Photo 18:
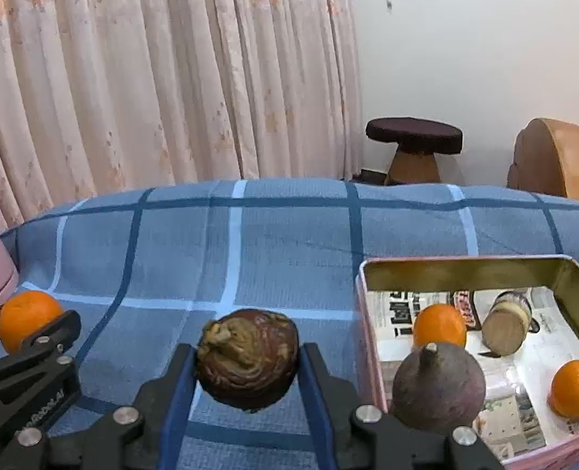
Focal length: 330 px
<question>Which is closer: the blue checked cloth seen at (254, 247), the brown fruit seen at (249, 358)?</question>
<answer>The brown fruit.</answer>
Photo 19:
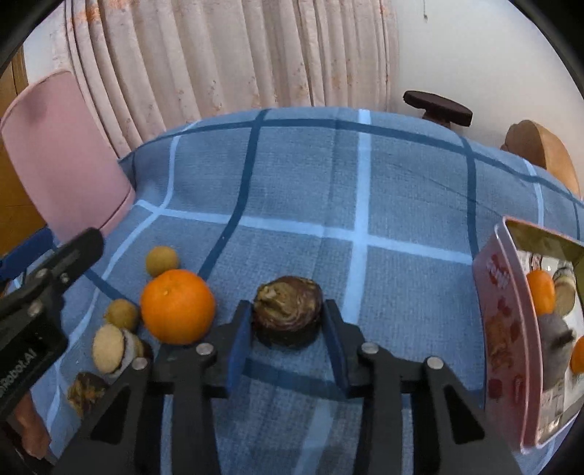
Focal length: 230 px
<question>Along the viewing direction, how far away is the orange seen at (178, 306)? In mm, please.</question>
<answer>106 millimetres.</answer>
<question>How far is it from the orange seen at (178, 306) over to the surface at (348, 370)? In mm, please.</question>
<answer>88 millimetres.</answer>
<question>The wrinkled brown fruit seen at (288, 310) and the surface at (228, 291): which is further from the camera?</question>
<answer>The surface at (228, 291).</answer>
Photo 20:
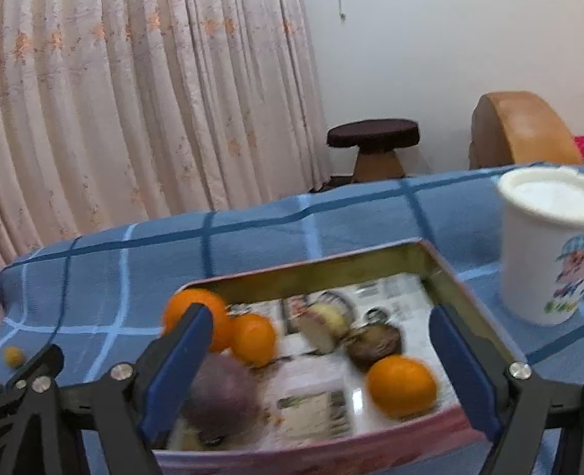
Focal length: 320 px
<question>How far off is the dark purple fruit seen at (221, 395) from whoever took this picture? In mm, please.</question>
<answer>148 millimetres.</answer>
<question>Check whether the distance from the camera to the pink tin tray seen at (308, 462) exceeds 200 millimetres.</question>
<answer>No.</answer>
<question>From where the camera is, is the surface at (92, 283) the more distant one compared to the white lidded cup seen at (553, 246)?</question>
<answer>Yes.</answer>
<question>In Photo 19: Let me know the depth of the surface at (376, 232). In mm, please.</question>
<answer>156 millimetres.</answer>
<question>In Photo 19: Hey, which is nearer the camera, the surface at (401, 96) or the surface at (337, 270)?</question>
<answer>The surface at (337, 270).</answer>
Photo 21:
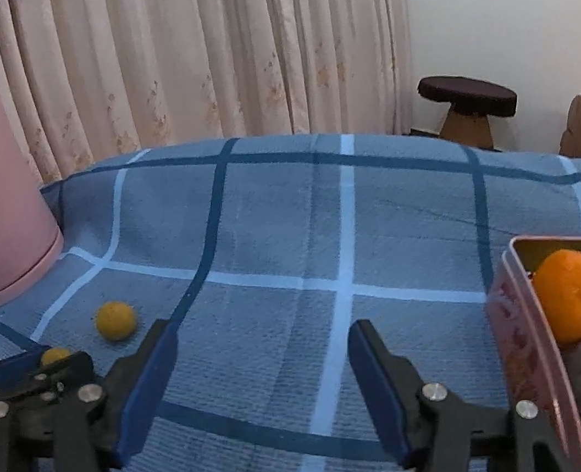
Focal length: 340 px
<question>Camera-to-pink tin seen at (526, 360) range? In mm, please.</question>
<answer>127 millimetres.</answer>
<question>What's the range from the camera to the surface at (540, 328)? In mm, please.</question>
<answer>120 millimetres.</answer>
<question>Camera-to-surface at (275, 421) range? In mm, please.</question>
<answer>145 millimetres.</answer>
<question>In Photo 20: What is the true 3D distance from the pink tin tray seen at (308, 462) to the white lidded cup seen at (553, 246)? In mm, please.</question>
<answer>179 millimetres.</answer>
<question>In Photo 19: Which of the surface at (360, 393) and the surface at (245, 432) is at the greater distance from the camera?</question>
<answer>The surface at (245, 432).</answer>
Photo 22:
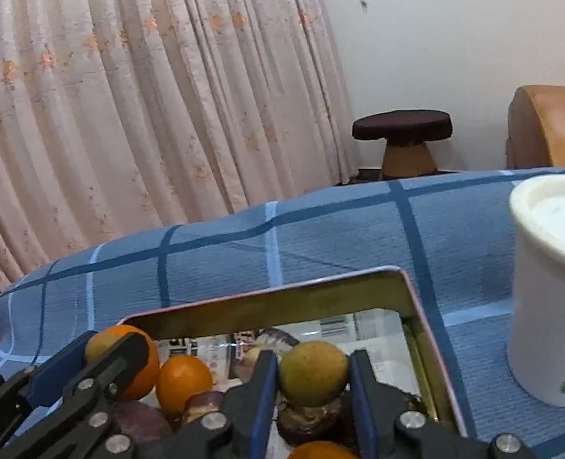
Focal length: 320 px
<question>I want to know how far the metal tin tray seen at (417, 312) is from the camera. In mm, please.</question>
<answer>141 millimetres.</answer>
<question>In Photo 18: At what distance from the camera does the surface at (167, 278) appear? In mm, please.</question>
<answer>271 millimetres.</answer>
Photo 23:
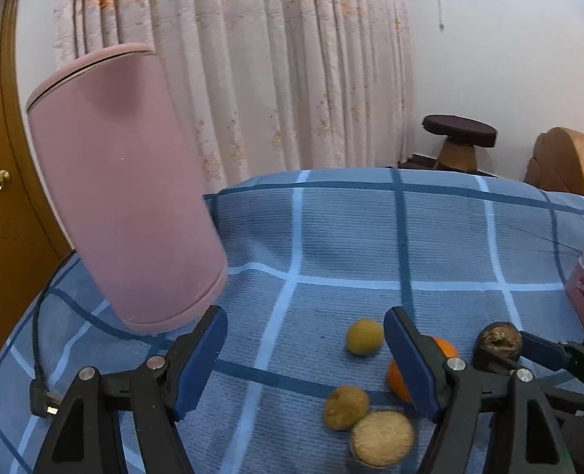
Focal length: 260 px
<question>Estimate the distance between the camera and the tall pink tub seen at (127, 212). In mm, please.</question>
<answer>153 millimetres.</answer>
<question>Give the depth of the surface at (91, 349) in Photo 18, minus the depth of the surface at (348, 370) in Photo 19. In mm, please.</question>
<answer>140 millimetres.</answer>
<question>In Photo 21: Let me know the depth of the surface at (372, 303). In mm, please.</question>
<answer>202 millimetres.</answer>
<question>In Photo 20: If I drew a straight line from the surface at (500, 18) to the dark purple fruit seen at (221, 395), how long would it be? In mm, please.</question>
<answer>2465 millimetres.</answer>
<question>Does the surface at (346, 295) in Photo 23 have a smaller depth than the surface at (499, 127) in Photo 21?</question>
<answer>Yes.</answer>
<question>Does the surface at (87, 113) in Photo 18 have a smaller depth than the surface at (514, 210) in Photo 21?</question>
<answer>No.</answer>
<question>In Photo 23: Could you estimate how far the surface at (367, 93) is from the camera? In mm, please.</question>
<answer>1481 millimetres.</answer>
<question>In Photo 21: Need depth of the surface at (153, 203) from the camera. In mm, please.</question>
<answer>276 millimetres.</answer>
